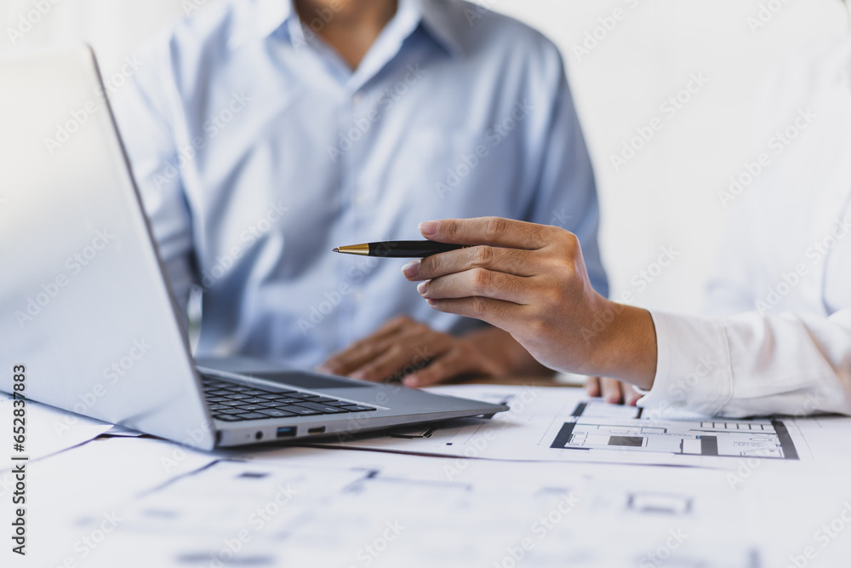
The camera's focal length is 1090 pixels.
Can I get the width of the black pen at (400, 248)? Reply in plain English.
The breadth of the black pen at (400, 248) is about 0.4 inches.

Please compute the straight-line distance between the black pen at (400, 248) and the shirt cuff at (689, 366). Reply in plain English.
Taking depth into account, the black pen at (400, 248) and the shirt cuff at (689, 366) are 10.5 inches apart.

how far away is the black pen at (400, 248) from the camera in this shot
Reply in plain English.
The black pen at (400, 248) lies at roughly 31.6 inches from the camera.

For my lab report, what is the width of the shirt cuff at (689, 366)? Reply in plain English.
The shirt cuff at (689, 366) measures 3.1 inches across.

